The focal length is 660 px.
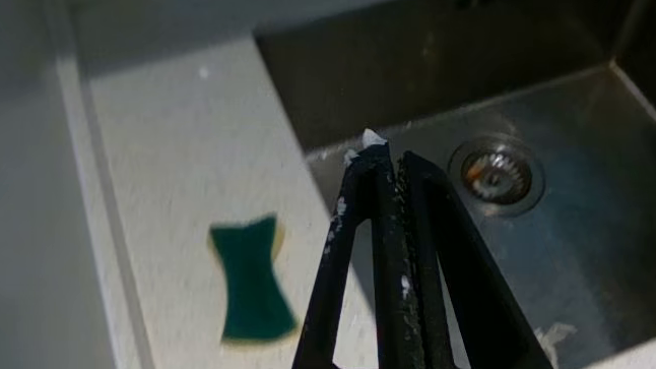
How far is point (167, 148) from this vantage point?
578 millimetres

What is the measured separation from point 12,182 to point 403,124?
566mm

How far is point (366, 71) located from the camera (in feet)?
2.485

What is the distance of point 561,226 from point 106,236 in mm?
529

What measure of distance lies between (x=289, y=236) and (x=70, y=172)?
0.170 metres

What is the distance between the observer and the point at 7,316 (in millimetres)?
291

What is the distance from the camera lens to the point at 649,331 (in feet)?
2.329

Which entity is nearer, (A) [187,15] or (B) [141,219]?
(B) [141,219]

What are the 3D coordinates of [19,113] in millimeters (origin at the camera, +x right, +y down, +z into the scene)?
(-187, -43, 407)

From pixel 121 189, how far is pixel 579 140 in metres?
0.577

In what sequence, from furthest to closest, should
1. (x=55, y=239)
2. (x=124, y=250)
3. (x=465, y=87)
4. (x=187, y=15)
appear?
(x=465, y=87)
(x=187, y=15)
(x=124, y=250)
(x=55, y=239)

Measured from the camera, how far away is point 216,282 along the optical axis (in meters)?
0.509

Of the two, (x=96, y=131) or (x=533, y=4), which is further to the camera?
(x=533, y=4)

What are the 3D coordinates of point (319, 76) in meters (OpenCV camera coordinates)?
(-0.010, -0.118, 0.736)

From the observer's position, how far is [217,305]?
498mm

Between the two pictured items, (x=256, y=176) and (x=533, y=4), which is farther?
(x=533, y=4)

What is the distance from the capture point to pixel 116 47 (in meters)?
0.644

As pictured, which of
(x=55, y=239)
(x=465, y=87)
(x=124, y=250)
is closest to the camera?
(x=55, y=239)

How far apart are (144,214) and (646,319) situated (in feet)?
1.774

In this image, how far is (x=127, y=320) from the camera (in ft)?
1.471

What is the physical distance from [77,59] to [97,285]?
0.781ft

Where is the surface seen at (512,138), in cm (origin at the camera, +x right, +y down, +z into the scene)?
(23.6, -5.8, 84.9)

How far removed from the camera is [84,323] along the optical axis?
396 mm
